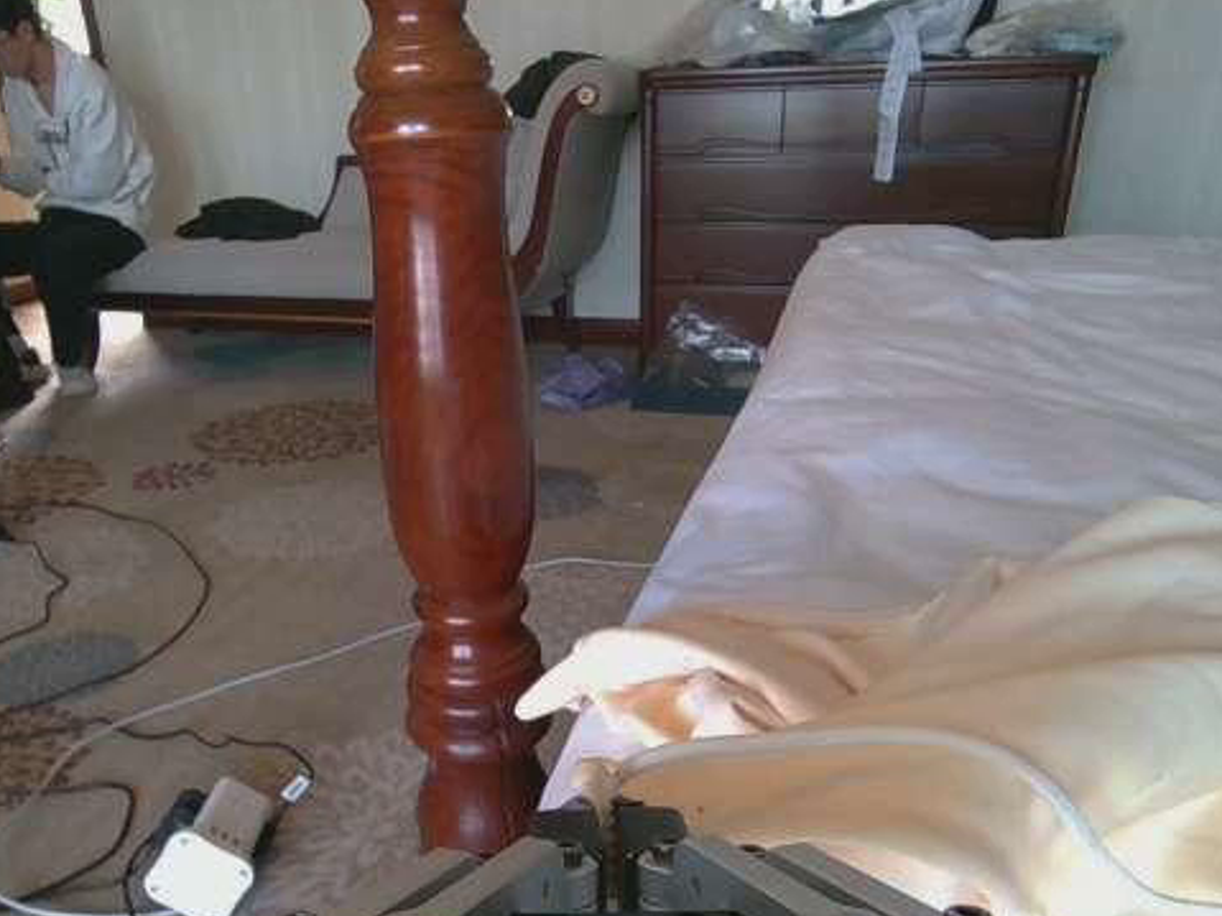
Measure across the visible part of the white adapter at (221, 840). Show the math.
Actual size: about 17.6 cm
Endpoints: (178, 912), (254, 788)
Size in the image = sqrt((254 - 178)^2 + (912 - 788)^2) = 145 px
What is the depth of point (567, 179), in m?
2.831
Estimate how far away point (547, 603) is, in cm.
183.3
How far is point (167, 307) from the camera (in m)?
3.280
